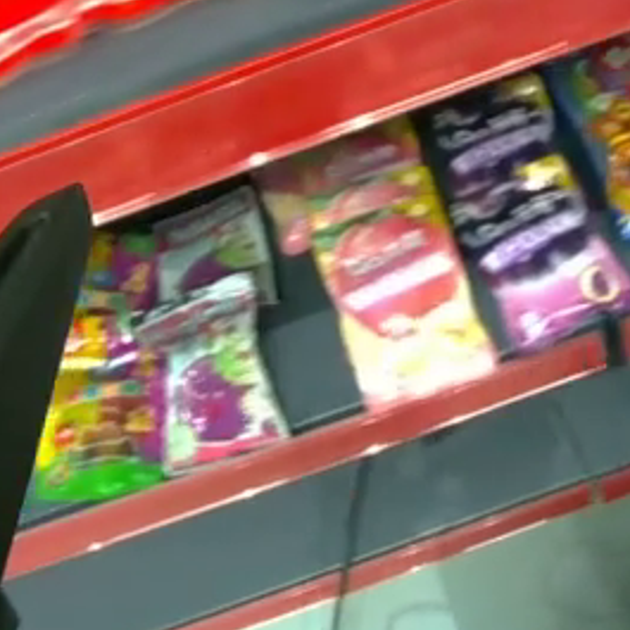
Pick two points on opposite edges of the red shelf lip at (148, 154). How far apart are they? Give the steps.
Actual size ≈ 3.7 cm
Endpoints: (131, 107), (165, 198)
Apparent size = √((165 − 131)² + (198 − 107)²) = 97 px
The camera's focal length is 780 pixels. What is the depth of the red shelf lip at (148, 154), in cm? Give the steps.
Depth = focal length × actual size ÷ apparent size = 780 × 3.7 ÷ 97 = 29.8 cm
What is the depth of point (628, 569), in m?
0.973
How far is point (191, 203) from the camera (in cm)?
75.6
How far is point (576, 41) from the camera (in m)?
0.300
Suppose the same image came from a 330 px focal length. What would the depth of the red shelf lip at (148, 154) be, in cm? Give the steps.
Depth = focal length × actual size ÷ apparent size = 330 × 3.7 ÷ 97 = 12.6 cm
